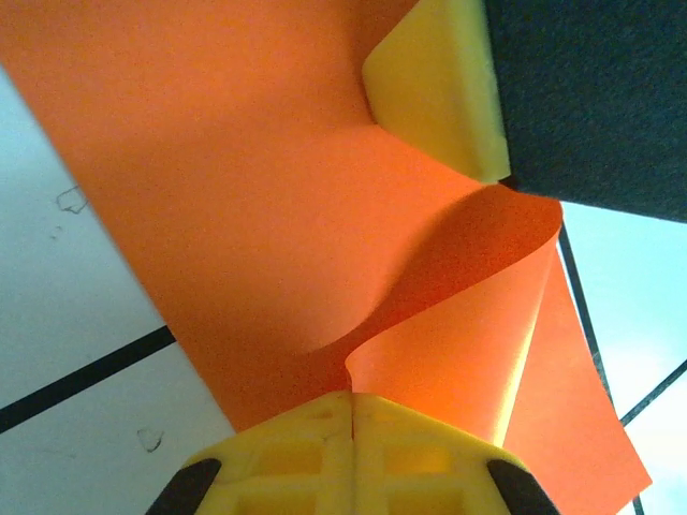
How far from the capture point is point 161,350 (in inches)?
3.30

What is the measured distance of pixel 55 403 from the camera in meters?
0.08

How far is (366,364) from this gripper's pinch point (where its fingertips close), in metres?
0.01

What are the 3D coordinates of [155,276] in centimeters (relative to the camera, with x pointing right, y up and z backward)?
(-3.6, -0.3, -8.2)

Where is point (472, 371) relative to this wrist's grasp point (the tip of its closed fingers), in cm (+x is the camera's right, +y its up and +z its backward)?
(3.2, 0.5, -1.5)

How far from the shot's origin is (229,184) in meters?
0.09

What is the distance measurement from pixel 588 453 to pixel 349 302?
10.3 cm

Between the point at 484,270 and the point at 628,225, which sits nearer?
the point at 484,270

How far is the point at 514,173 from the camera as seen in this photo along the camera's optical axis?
69mm

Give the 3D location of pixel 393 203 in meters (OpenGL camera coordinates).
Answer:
(0.012, 0.014, -0.101)

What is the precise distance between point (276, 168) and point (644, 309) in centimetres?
13.3

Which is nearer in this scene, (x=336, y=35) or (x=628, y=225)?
(x=336, y=35)

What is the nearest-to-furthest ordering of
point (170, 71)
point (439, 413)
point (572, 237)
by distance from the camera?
1. point (170, 71)
2. point (439, 413)
3. point (572, 237)

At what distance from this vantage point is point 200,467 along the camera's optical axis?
0.204ft

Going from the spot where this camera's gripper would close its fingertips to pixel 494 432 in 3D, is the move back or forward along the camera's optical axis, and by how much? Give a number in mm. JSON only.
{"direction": "forward", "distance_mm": 18}

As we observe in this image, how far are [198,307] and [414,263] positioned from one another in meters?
0.05

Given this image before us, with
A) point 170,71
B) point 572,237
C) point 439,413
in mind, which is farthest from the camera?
point 572,237

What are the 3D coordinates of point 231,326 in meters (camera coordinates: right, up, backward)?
(-0.023, -0.014, -0.089)

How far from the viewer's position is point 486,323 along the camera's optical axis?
0.11 m

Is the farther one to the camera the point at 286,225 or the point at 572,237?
the point at 572,237

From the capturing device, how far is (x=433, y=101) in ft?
0.24

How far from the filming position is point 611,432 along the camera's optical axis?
0.14 metres

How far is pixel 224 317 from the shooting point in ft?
0.29

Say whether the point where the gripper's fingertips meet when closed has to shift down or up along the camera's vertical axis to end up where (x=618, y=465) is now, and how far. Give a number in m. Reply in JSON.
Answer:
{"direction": "down", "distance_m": 0.036}

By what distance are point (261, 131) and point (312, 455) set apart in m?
0.06

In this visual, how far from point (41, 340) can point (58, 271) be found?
13 millimetres
